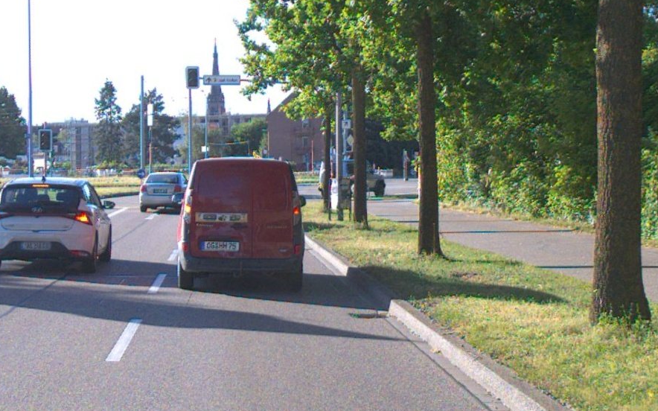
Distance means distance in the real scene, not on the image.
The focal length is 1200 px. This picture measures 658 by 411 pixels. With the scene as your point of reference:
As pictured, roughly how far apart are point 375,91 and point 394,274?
51.7ft

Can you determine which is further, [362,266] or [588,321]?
[362,266]

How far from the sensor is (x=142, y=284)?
17.4 metres

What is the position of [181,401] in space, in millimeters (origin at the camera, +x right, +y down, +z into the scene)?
(-1029, 1309, 8386)

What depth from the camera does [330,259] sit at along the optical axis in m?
23.1

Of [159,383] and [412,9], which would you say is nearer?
[159,383]

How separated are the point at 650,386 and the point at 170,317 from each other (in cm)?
663

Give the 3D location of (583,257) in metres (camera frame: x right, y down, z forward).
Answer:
(4.30, 0.84, 20.76)

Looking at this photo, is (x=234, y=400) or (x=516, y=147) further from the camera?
(x=516, y=147)

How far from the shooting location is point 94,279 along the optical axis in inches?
703

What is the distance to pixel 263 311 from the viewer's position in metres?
14.2

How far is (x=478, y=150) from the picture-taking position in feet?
132

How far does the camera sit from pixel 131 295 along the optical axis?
15607 mm

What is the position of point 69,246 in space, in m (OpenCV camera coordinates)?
(-3.88, 0.58, 17.78)

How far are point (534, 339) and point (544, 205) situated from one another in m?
21.8

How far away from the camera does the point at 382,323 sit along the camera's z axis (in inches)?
521

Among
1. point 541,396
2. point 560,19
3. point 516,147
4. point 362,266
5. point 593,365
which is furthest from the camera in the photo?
point 516,147

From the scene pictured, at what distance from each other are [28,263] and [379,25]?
23.1ft

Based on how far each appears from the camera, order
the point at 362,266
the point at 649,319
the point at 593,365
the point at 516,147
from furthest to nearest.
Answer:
the point at 516,147 > the point at 362,266 > the point at 649,319 > the point at 593,365

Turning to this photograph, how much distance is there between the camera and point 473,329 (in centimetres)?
1123

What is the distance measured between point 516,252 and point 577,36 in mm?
6127

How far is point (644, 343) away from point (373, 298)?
6.06 metres

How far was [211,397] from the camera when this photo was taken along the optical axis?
858cm
